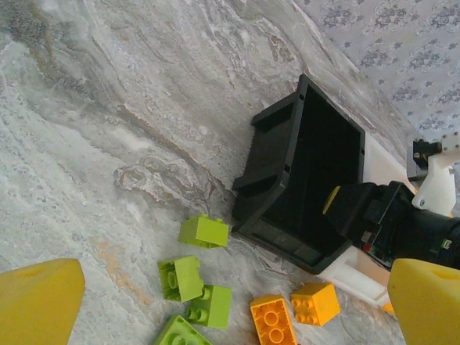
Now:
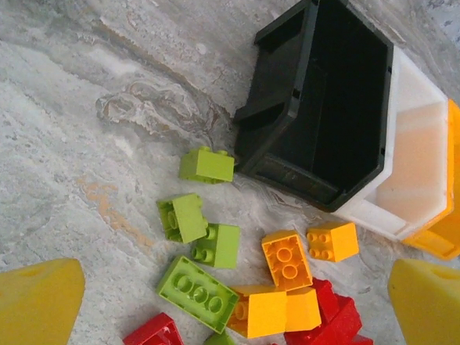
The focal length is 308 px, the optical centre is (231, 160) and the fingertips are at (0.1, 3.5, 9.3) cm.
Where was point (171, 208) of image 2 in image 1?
[172, 268]
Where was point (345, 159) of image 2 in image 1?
[327, 226]
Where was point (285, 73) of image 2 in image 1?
[278, 151]
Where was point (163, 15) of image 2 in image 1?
[173, 102]
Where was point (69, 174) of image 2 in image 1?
[85, 233]
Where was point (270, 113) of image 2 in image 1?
[264, 183]
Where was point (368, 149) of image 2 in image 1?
[348, 218]
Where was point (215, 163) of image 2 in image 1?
[212, 229]
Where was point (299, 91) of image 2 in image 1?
[289, 166]
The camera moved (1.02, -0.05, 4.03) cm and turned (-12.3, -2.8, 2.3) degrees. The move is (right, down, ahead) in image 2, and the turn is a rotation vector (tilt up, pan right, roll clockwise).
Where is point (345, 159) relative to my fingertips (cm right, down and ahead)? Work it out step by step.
In image 1: (327, 226)
Lens distortion: small
With the camera's turn undone = (327, 226) rotated by (12.3, 2.8, -2.3) degrees = (343, 155)
Parallax in y = 155 - 159 = -4 px, too small to triangulate
Estimated depth ≈ 30.5 cm
Right of the camera = (x - centre x) × depth / focal length = (345 - 231) × 30.5 / 308 = 11.3 cm
Down from the camera = (y - centre y) × depth / focal length = (159 - 160) × 30.5 / 308 = -0.1 cm
Offset = (right, down, depth) - fingertips = (11.3, -0.1, 30.5) - (0.1, 3.5, 9.3) = (11.2, -3.6, 21.2) cm
Is that point where the fingertips would close? no
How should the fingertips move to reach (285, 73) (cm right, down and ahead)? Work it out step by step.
In image 1: (278, 151)
Lens distortion: small
With the camera's turn undone = (278, 151) rotated by (12.3, 2.8, -2.3) degrees = (294, 81)
Parallax in x = 294 - 285 = 9 px, too small to triangulate
Estimated depth ≈ 24.4 cm
Right of the camera = (x - centre x) × depth / focal length = (285 - 231) × 24.4 / 308 = 4.3 cm
Down from the camera = (y - centre y) × depth / focal length = (73 - 160) × 24.4 / 308 = -6.9 cm
Offset = (right, down, depth) - fingertips = (4.3, -6.9, 24.4) - (0.1, 3.5, 9.3) = (4.2, -10.4, 15.1) cm
Is that point where the fingertips would close? no
